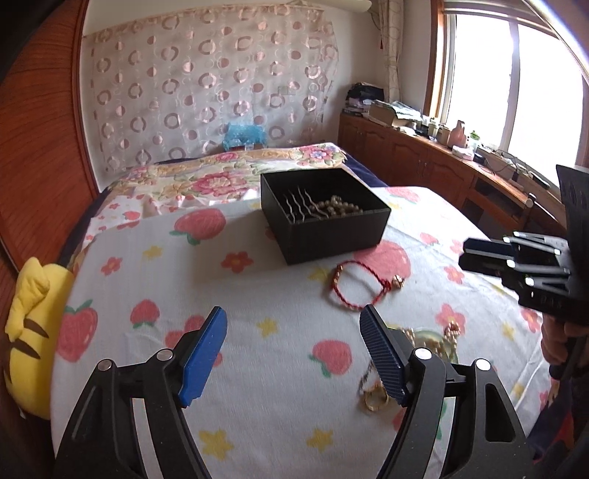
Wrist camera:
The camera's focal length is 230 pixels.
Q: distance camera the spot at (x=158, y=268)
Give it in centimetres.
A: 23.1 centimetres
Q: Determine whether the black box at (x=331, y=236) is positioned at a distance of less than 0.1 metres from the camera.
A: no
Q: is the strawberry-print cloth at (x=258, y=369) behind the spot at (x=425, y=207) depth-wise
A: no
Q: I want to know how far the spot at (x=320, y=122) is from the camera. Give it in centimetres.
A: 196.7 centimetres
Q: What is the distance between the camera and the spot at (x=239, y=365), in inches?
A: 6.4 inches
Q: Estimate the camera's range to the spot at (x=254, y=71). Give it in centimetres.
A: 148.5 centimetres
